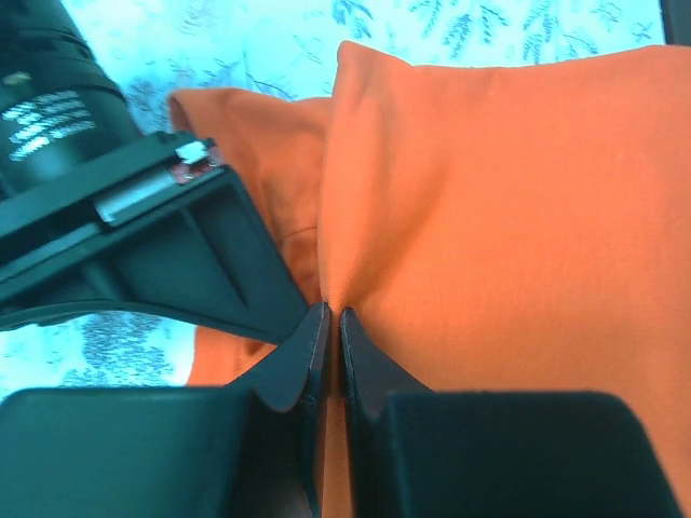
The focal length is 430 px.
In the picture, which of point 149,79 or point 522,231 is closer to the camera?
point 522,231

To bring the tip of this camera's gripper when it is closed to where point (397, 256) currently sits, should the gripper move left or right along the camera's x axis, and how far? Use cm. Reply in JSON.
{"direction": "right", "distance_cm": 2.5}

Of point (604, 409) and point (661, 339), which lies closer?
point (604, 409)

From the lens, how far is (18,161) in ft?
0.484

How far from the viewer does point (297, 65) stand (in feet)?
0.748

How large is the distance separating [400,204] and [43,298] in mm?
133

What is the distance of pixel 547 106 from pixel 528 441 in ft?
0.587

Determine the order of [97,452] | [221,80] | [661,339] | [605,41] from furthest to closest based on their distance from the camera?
[221,80]
[605,41]
[661,339]
[97,452]

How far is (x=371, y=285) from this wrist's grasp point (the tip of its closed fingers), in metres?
0.020

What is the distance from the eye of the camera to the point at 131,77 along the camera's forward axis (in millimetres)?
246

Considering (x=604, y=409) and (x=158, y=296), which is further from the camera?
(x=158, y=296)

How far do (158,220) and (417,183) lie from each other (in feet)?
0.324

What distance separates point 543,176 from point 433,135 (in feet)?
0.153

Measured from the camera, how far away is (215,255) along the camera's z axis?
165mm

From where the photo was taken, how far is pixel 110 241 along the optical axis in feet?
0.483

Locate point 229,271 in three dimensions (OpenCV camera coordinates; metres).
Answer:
(-0.043, 0.003, 0.169)

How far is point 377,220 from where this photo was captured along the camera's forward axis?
0.521 feet

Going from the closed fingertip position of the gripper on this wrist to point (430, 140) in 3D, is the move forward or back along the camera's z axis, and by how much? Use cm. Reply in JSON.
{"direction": "forward", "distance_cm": 2.2}

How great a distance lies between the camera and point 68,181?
0.141 m

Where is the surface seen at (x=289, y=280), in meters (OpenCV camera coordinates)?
(-0.020, 0.007, 0.177)

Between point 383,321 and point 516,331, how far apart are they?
50 millimetres

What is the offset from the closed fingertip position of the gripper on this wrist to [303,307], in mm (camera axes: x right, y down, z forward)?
(-13, 1, 29)

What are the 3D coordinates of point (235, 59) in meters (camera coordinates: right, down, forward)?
(-0.056, -0.113, 0.235)

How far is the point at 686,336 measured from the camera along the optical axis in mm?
147

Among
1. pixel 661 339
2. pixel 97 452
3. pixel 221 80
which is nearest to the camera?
pixel 97 452

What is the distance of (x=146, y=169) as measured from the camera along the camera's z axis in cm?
15.1

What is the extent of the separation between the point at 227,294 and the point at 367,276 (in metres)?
0.057
